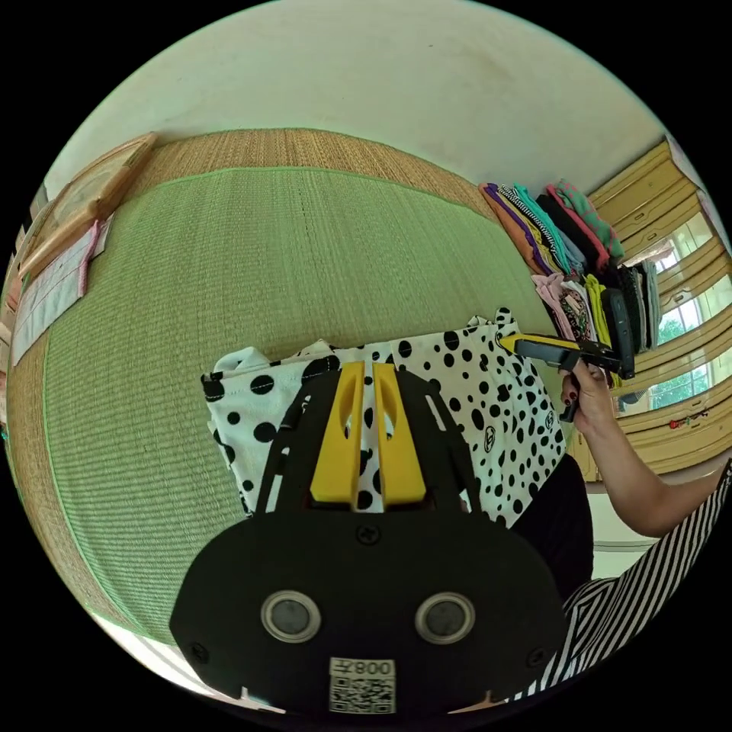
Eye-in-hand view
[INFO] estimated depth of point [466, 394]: 27.9 cm
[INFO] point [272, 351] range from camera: 21.7 cm
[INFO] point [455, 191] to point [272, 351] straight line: 77.1 cm
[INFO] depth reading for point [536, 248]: 53.0 cm
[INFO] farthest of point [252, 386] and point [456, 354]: Point [456, 354]
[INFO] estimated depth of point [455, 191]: 52.7 cm
